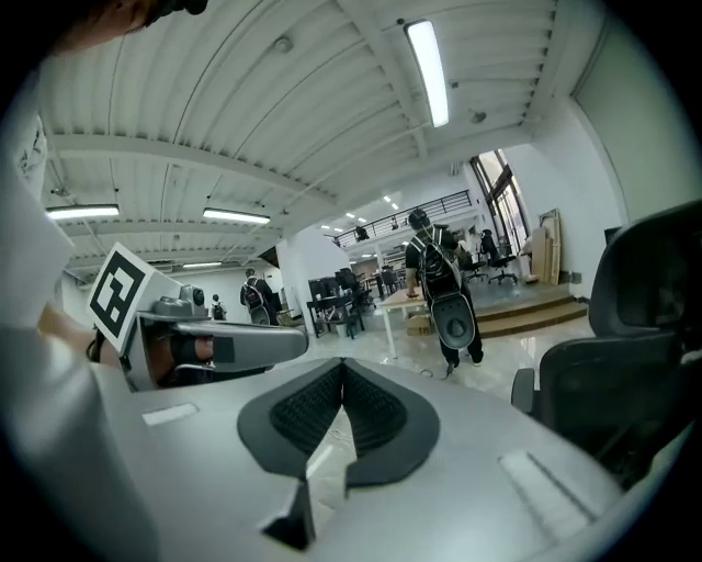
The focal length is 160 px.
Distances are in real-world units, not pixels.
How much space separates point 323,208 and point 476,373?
370.2 cm

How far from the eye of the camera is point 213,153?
1.292 m

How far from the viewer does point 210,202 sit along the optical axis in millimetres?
2117

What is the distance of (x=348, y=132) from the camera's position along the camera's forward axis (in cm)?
164.1

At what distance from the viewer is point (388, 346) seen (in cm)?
243.3

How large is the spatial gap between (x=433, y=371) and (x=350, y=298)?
2022 millimetres

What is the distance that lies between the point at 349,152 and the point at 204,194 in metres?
2.246

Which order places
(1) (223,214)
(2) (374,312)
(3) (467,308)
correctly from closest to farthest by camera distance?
(3) (467,308), (1) (223,214), (2) (374,312)

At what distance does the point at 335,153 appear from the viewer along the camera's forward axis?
1.982m

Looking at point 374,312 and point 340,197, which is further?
point 374,312

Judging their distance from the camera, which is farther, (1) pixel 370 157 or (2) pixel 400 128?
(1) pixel 370 157

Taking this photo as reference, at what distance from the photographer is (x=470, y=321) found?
1.214 meters

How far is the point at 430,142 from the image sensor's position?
1.972 m

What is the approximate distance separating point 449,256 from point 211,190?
3.140 metres

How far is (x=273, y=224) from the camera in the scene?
378.0cm

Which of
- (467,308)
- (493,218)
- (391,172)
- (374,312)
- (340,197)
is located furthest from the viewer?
(493,218)

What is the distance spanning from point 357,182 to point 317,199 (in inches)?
32.30

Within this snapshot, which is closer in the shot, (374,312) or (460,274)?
(460,274)

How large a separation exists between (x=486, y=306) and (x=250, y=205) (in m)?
4.406

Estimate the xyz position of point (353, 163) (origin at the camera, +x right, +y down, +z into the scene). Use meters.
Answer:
(0.099, -1.777, 2.279)

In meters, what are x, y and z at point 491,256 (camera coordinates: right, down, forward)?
(3.122, -0.455, 2.903)

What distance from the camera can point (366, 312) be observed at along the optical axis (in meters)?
3.766

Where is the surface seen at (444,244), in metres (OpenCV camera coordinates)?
(0.893, -0.304, 1.379)
